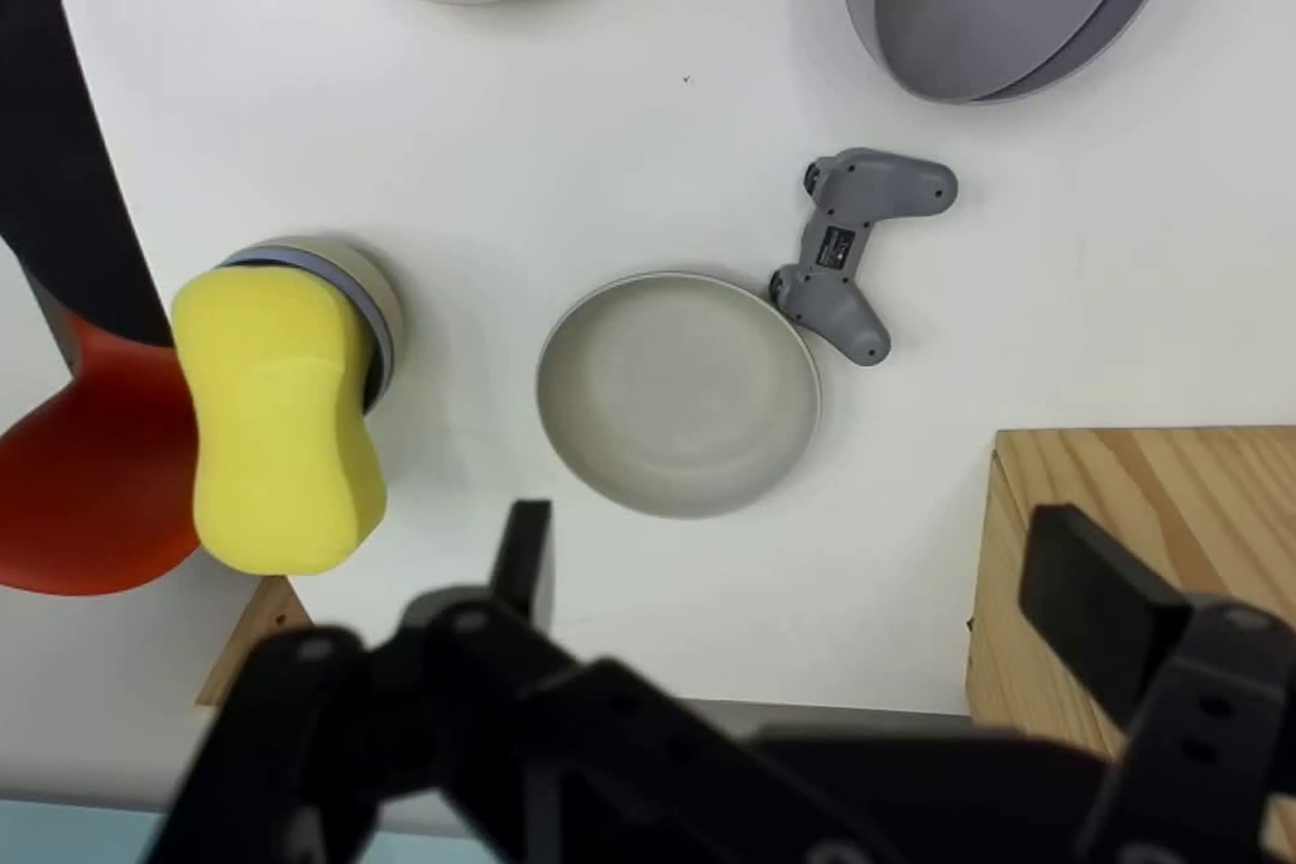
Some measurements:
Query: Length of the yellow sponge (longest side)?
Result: I'd guess 22.6 cm.
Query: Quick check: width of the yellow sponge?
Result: Looks like 11.6 cm.
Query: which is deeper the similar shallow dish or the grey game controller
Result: I think the similar shallow dish.
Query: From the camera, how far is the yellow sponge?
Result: The yellow sponge sits about 62.3 cm away.
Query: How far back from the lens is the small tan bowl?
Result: Estimated at 67.3 cm.
